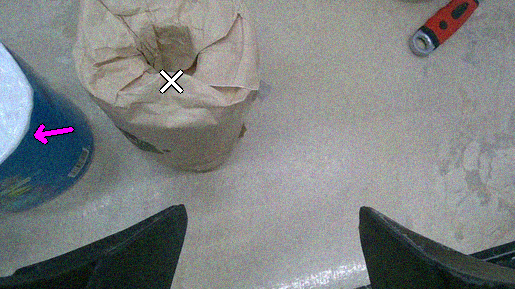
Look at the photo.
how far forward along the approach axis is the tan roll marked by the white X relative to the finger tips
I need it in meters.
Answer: That'd be 0.060 m.
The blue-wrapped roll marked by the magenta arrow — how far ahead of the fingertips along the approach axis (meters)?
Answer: The blue-wrapped roll marked by the magenta arrow: 0.045 m.
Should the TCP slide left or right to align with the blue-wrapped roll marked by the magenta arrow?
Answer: Pretty sure it's left.
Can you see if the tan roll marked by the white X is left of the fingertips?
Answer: Yes.
